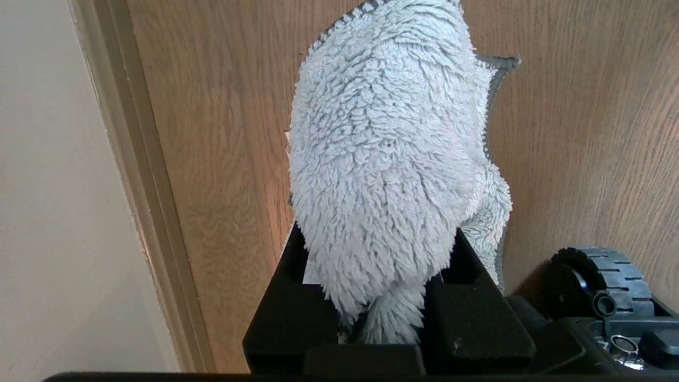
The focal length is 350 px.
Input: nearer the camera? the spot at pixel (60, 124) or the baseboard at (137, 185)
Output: the spot at pixel (60, 124)
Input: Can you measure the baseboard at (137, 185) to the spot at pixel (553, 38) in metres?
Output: 0.539 m
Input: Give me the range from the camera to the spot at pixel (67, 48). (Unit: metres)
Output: 0.333 m
